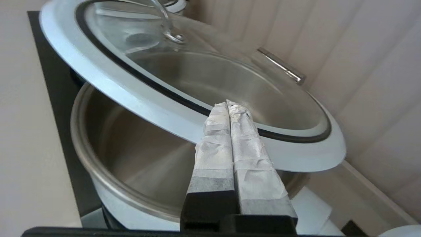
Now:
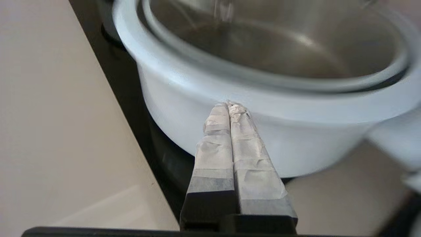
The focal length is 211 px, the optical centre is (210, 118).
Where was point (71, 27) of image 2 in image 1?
[35, 82]
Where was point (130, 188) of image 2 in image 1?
out of view
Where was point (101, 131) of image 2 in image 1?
[47, 203]
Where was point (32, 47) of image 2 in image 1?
out of view
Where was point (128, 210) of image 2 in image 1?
out of view
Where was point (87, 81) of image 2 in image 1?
[42, 145]
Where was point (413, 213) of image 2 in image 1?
out of view
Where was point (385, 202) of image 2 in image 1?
out of view
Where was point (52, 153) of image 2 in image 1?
out of view
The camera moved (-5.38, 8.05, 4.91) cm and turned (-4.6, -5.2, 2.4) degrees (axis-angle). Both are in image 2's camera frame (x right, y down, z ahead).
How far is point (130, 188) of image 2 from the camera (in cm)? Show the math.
In image 1: out of view, so can't triangulate
Depth ≈ 21.2 cm
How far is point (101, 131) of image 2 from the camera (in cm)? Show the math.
In image 1: (47, 203)
Lens distortion: small
Corrected for the turn = (47, 203) rotated by (4.6, 5.2, -2.4) degrees = (83, 185)
Shift in y = 185 - 131 = 54 px
Pixels from centre = 185 - 118 = 67 px
Depth = (focal length * move down - pixels from centre * move ahead) / shift = (211 * 8.05 - 67 * 4.91) / 54 = (1698.55 - 328.97) / 54 = 1369.58 / 54 = 25.4 cm
